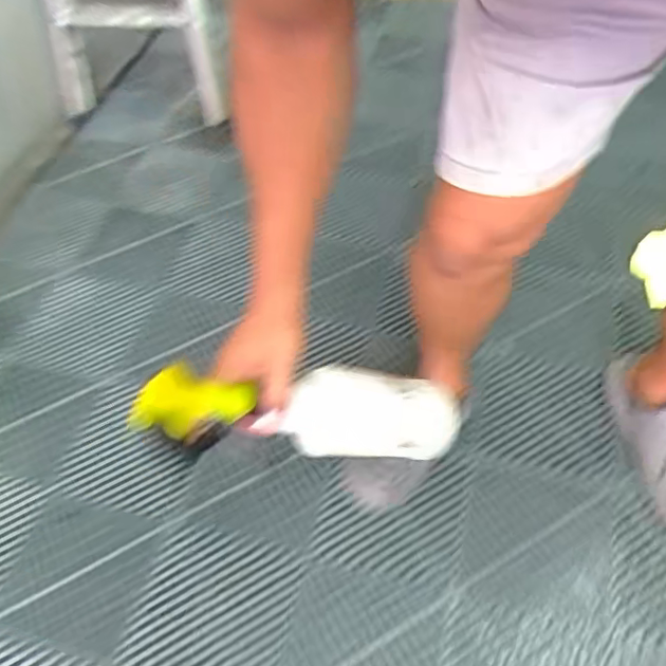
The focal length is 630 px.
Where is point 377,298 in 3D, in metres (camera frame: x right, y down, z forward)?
(0.078, -0.059, 1.097)

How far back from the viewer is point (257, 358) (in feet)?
1.704

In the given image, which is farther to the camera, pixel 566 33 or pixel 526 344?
pixel 526 344

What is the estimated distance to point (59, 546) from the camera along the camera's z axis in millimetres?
848

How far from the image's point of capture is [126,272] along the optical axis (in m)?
1.160

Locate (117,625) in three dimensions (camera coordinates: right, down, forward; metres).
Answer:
(-0.269, 0.366, 0.794)

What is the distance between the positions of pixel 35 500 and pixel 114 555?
0.490 ft

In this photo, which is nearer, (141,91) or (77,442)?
(77,442)

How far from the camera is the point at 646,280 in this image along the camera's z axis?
1.080 meters

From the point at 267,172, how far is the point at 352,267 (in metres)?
0.595

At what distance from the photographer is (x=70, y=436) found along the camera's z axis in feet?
3.016

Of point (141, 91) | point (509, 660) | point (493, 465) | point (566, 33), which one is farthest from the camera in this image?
point (141, 91)

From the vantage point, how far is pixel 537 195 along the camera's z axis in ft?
1.787

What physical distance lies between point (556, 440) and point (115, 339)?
726mm

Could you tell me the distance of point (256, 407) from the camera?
0.537 metres

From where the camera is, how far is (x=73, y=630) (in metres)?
0.794

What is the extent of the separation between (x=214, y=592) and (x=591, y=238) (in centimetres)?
87.8

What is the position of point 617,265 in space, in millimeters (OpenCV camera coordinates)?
(494, -116, 1099)

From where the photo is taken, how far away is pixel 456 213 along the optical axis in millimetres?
554

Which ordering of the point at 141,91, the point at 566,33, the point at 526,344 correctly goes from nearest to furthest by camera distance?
the point at 566,33
the point at 526,344
the point at 141,91

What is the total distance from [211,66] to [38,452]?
0.801m

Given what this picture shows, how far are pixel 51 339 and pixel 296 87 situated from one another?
79.3 cm

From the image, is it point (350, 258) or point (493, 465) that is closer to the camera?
point (493, 465)
